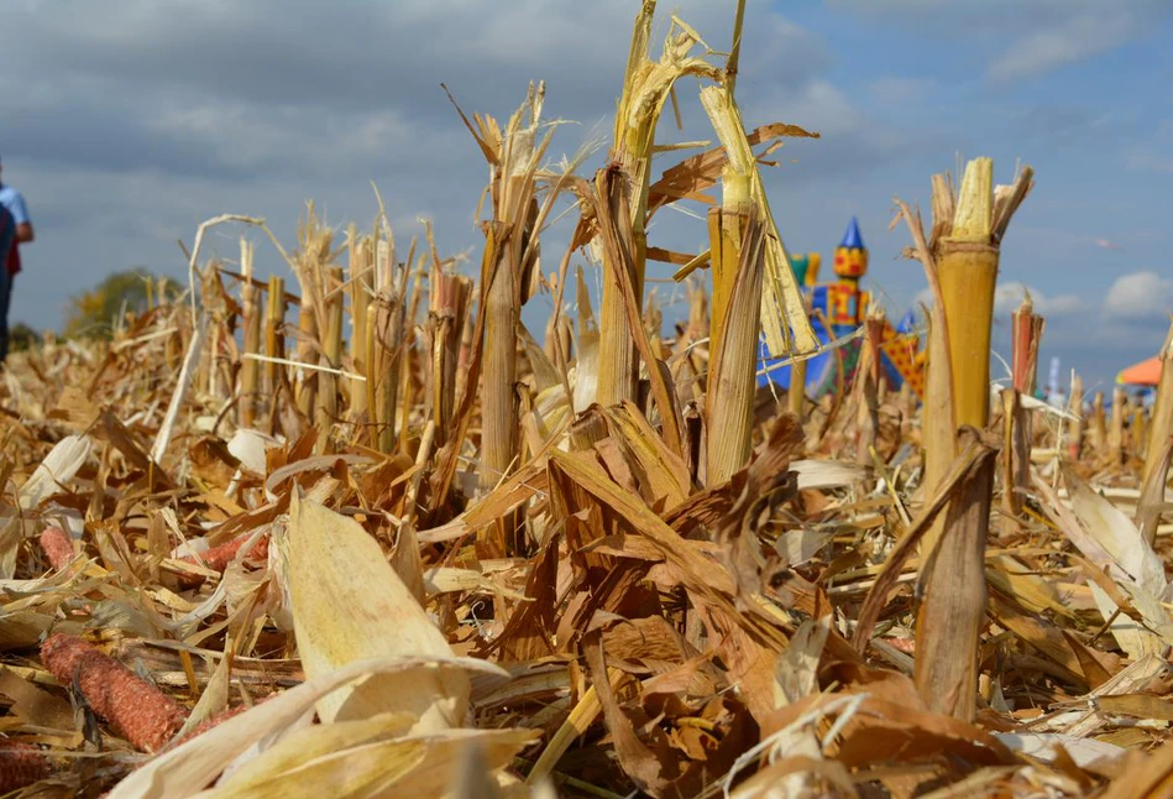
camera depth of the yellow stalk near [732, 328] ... 1100 mm
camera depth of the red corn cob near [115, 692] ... 1127 mm
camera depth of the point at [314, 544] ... 1087 mm
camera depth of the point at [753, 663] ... 1081 mm
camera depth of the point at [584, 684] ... 1109 mm
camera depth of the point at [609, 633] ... 1114 mm
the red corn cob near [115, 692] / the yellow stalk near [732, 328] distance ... 508 mm
